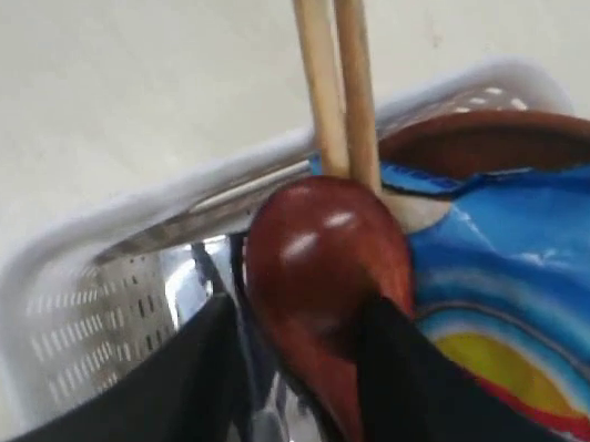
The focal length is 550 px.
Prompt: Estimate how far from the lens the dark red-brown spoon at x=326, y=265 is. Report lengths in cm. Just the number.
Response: 11.8

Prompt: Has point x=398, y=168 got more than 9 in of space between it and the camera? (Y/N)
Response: N

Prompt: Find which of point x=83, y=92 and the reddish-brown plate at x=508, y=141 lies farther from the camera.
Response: point x=83, y=92

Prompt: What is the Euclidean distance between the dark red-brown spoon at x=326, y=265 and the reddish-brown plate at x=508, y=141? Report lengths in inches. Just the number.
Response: 2.1

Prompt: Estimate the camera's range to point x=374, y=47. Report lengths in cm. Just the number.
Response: 23.2

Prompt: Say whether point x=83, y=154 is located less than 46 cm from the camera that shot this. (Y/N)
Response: Y

